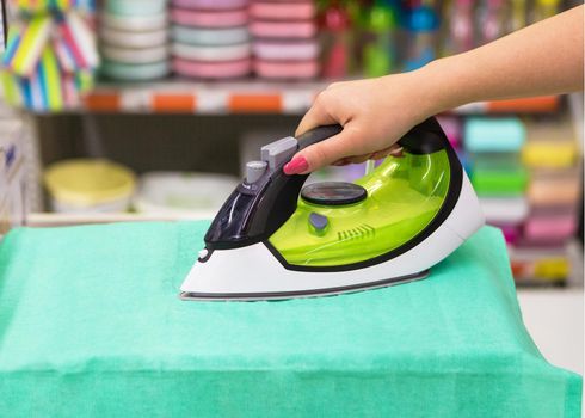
For this image, determine the depth of the green steam iron located at (336, 223). -> 1.52 meters.
Give the depth of the surface at (85, 338) relative to the camera. -> 1.41 meters.
How far is the round dial on iron located at (333, 194) from me, looking through this camera? -> 1.55 meters.
